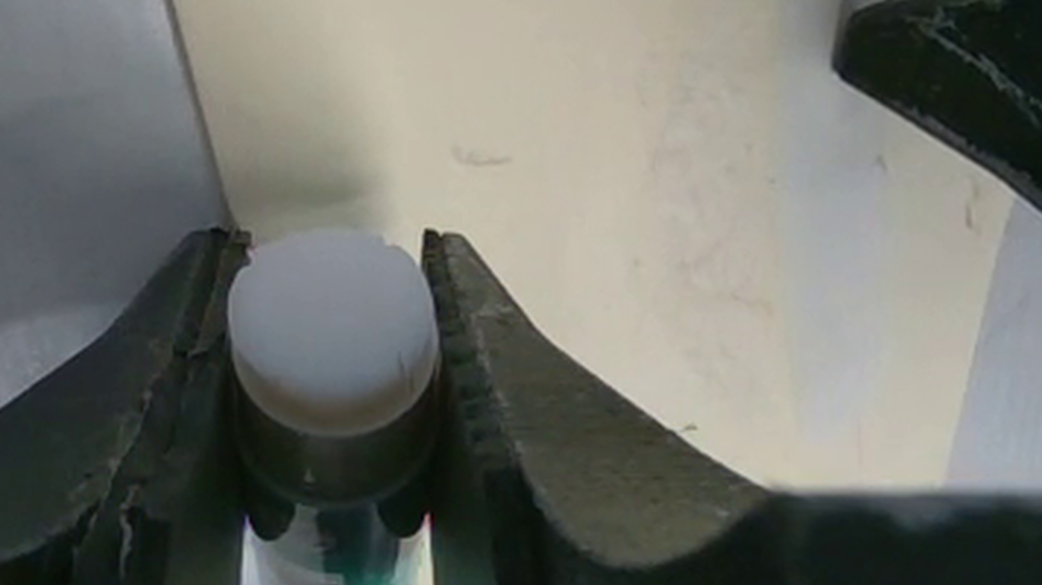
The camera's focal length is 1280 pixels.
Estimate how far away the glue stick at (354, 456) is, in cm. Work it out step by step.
Physical size ≈ 1.6 cm
Edge pixels: (243, 466), (429, 450)
Size in pixels = √((429 - 243)² + (466 - 450)²) = 187 px
Distance = focal length × physical size / size in pixels = 1280 × 1.6 / 187 = 11.0 cm
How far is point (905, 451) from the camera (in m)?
0.248
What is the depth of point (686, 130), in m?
0.189
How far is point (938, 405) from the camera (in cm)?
24.9
